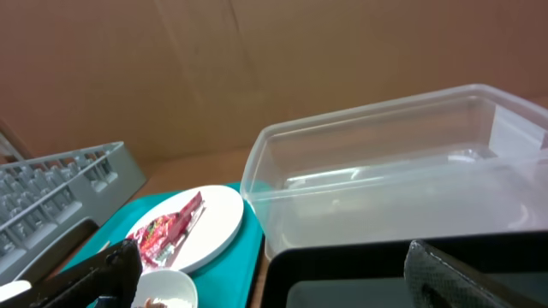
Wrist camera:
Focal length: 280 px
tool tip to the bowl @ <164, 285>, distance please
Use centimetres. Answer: Roughly 25.8 cm
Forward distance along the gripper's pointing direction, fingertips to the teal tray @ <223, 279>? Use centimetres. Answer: Roughly 16.5 cm
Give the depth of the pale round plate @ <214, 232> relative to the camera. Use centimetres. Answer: Roughly 39.4 cm
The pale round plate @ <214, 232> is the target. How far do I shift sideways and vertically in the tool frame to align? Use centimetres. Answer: Left: 8.3 cm and down: 19.5 cm
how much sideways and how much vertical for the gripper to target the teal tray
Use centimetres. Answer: Left: 5.8 cm and down: 20.2 cm
